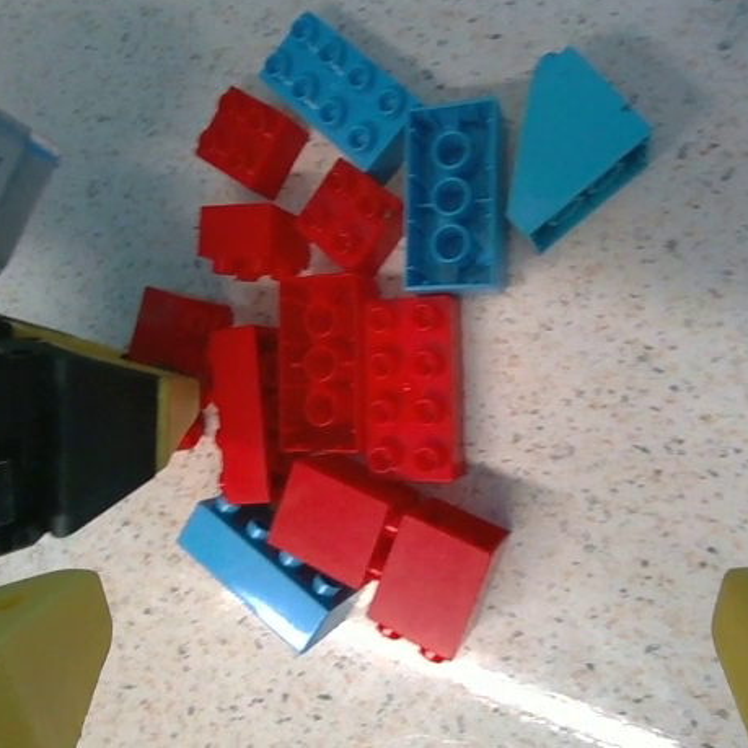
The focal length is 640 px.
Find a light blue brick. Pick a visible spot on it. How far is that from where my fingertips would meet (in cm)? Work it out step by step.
Where the fingertips would meet: pixel (409, 600), depth ~ 9.3 cm
Light blue brick: pixel (453, 144), depth ~ 22.0 cm
Forward = object depth - fingertip depth = 22.0 - 9.3 = 12.7 cm
Right of the fingertips ~ 1.7 cm
Down from the fingertips ~ -11.0 cm
Straight-line distance = sqrt(forward**2 + right**2 + down**2) = sqrt(12.7**2 + 1.7**2 + (-11.0)**2) = 16.9 cm
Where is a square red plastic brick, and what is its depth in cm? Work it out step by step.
Location: (255, 144)
Opposite edges: (212, 120), (291, 165)
Size in pixels = sqrt((291 - 212)**2 + (165 - 120)**2) = 91 px
Physical size ~ 3.5 cm
Distance = focal length * physical size / size in pixels = 640 * 3.5 / 91 = 24.6 cm
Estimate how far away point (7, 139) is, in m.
0.16
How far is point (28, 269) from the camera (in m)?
0.31
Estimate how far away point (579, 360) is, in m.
0.22
